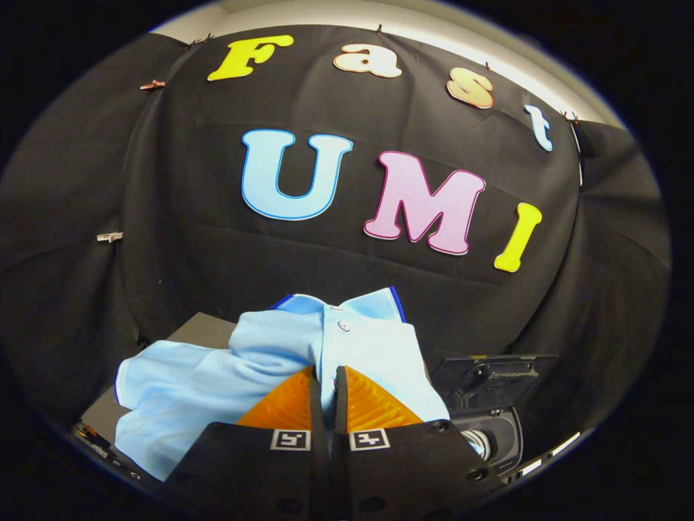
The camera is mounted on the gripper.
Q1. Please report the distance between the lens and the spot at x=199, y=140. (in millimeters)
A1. 565

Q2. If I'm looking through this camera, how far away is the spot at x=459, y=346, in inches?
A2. 33.6

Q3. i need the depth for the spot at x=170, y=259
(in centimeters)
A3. 70.8

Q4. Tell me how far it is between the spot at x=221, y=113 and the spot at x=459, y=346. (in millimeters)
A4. 1328

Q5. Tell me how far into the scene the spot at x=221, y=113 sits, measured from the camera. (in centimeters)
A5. 53.9

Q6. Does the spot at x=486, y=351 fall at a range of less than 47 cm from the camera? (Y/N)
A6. N

